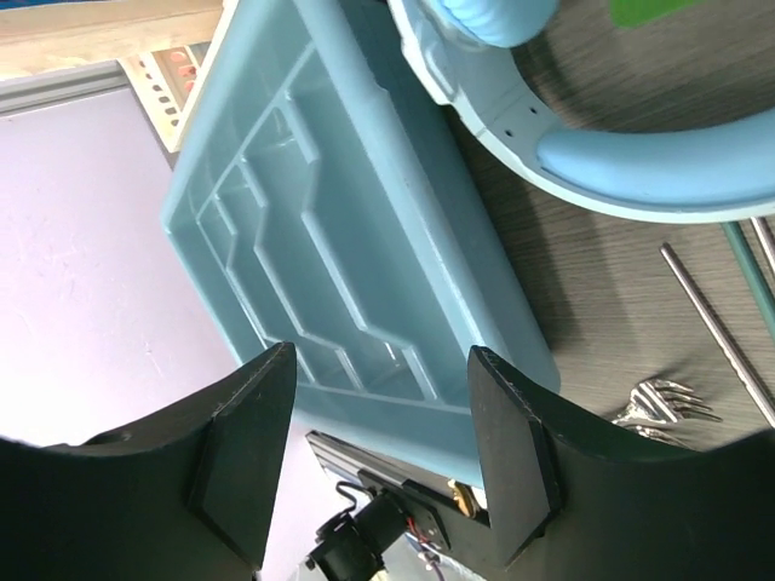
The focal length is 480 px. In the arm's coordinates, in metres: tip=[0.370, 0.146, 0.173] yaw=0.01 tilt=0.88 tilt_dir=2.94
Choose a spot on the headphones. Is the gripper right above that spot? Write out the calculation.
Headphones: at (660, 164)
Spot straight below the gripper: (632, 193)
Gap right in the picture ~ 0.020 m
Gap up in the picture ~ 0.035 m
Picture right, in the arm's axes = (cos(yaw), sin(yaw)) = (cos(0.01), sin(0.01)) = (1.000, 0.010)
Picture up, in the arm's axes = (-sin(yaw), cos(yaw)) = (-0.010, 1.000)
Move = gap right * picture right + gap up * picture up = 0.020 * (1.000, 0.010) + 0.035 * (-0.010, 1.000) = (0.020, 0.035) m
Goal = tip + move = (0.370, 0.146) + (0.020, 0.035) = (0.390, 0.181) m
Distance to move = sqrt(0.020**2 + 0.035**2) = 0.040 m
Lined up (within 0.02 m)? 0.040 >= 0.02, so no
